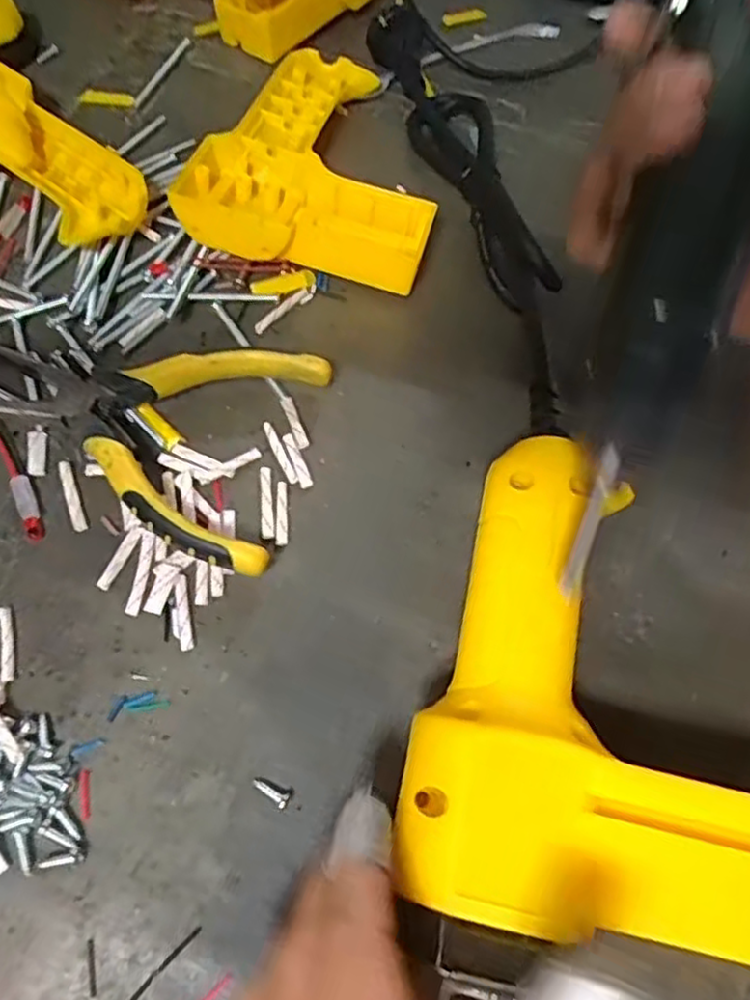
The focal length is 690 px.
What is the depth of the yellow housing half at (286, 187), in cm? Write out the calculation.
Edge pixels: (175, 178), (428, 242)
True size ~ 13.3 cm
Apparent size = sqrt((428 - 175)**2 + (242 - 178)**2) = 261 px
Distance from the camera = focal length * true size / apparent size = 690 * 13.3 / 261 = 35.2 cm
